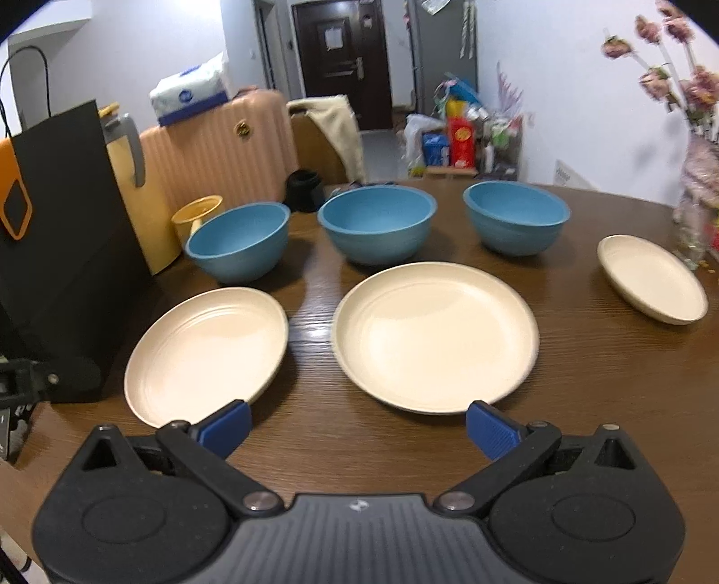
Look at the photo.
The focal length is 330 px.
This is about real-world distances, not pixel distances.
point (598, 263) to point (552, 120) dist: 1.40 meters
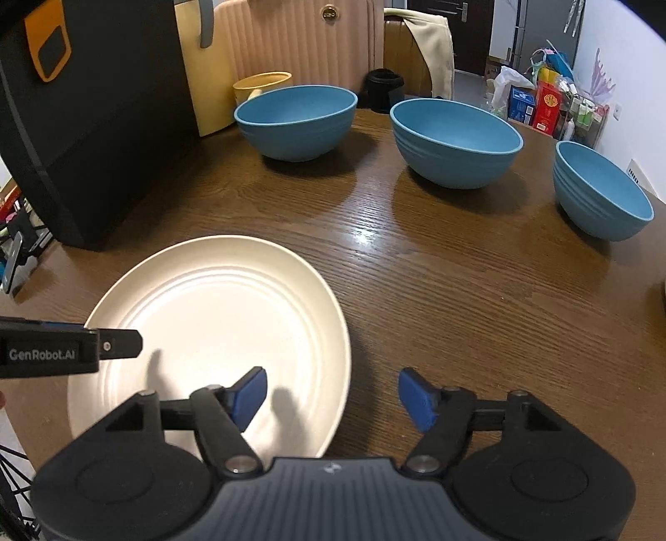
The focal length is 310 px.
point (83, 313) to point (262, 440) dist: 0.25 meters
